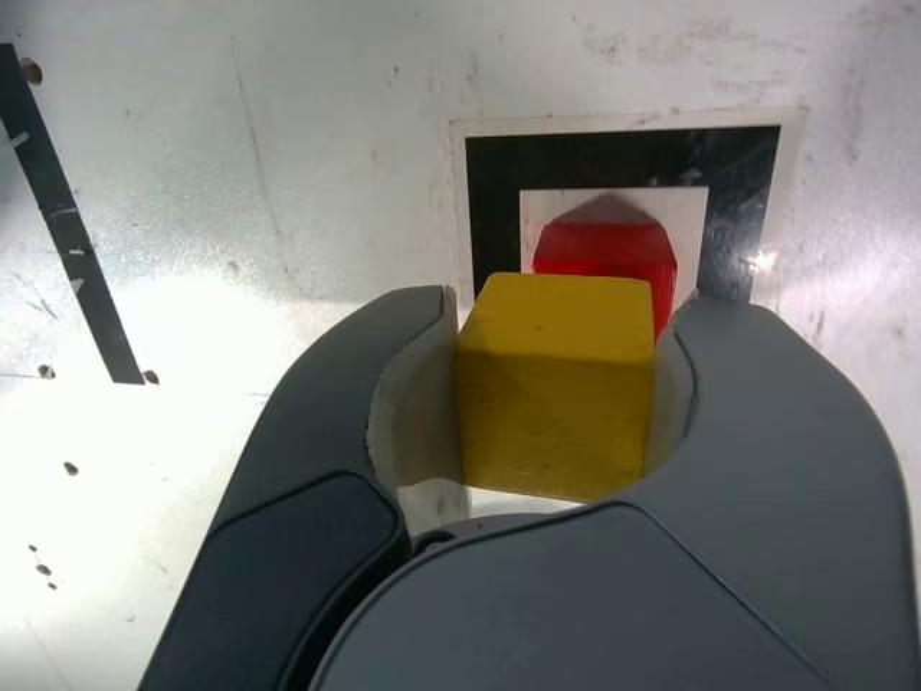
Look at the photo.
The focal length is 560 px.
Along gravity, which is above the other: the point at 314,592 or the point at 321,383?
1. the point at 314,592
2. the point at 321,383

1.

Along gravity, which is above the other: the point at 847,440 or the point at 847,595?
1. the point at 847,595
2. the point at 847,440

1.

